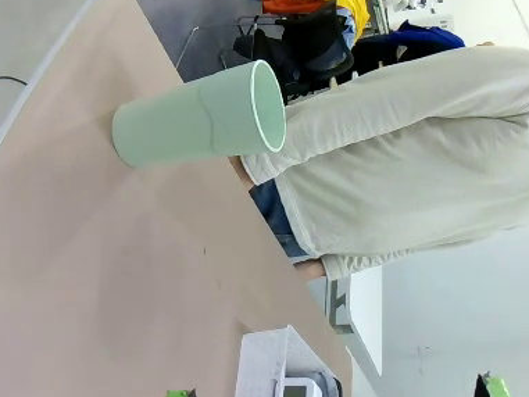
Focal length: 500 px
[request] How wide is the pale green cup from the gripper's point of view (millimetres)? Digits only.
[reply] 70
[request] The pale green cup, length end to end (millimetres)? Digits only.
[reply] 171
